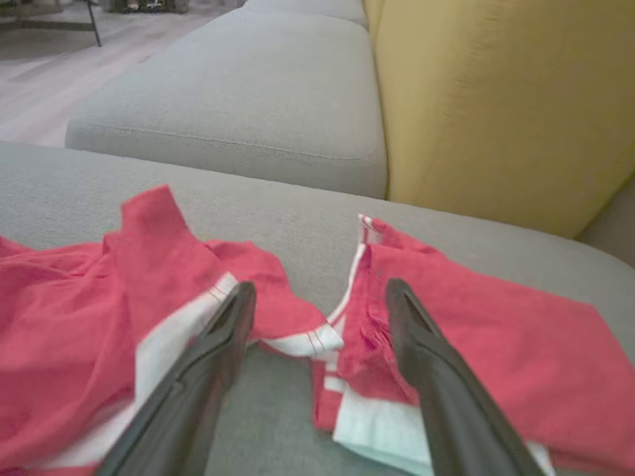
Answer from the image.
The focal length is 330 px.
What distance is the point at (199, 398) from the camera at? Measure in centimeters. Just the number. 6.7
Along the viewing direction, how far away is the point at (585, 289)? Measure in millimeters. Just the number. 320
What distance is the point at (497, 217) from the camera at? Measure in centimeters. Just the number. 49.6
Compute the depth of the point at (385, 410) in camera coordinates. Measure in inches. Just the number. 7.0
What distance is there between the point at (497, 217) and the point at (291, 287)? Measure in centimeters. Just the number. 38.6
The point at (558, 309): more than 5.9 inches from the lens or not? Yes.
